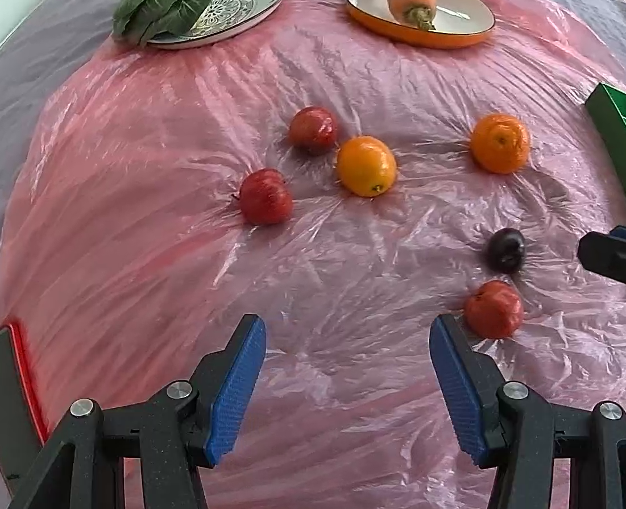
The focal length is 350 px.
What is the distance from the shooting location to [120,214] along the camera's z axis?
0.643ft

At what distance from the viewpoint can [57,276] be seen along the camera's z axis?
0.183 m

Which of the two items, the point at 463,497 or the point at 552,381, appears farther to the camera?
the point at 552,381

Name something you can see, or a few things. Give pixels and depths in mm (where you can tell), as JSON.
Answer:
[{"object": "dark plum", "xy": [506, 249], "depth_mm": 187}, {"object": "red-edged phone", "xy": [5, 394]}, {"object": "patterned plate", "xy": [229, 13], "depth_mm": 322}, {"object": "orange dish", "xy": [460, 22], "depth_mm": 305}]

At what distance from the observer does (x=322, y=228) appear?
20.8cm

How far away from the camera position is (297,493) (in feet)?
0.485

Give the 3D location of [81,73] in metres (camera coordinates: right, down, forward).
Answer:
(-0.223, -0.162, 0.241)

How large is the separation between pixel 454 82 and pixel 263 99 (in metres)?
0.161

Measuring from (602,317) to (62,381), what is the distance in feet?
1.159

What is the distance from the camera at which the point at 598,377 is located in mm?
159

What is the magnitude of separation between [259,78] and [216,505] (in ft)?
0.948

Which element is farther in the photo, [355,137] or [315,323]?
[355,137]

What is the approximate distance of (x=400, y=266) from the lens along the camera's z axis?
7.71 inches

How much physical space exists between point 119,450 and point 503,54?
41.6cm

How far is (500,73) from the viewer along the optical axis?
26.4 cm

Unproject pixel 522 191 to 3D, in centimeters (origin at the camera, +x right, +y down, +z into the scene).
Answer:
(14.9, -4.4, 21.3)

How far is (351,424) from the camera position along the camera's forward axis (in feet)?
0.531
